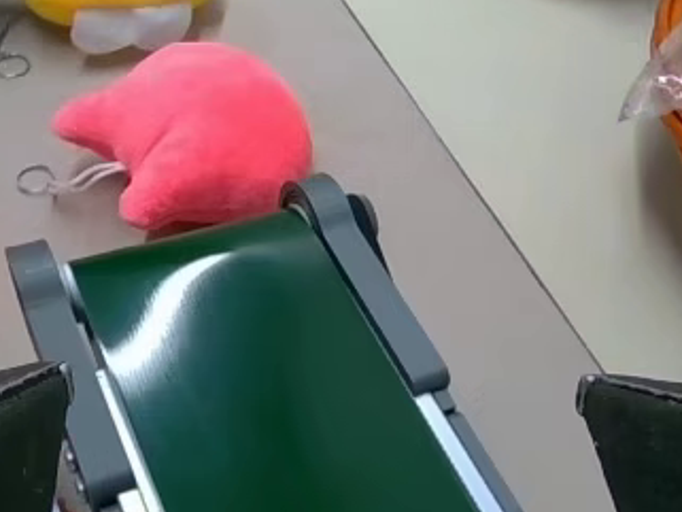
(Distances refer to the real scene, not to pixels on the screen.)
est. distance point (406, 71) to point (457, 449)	0.262 m.
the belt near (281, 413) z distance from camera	0.245 m.
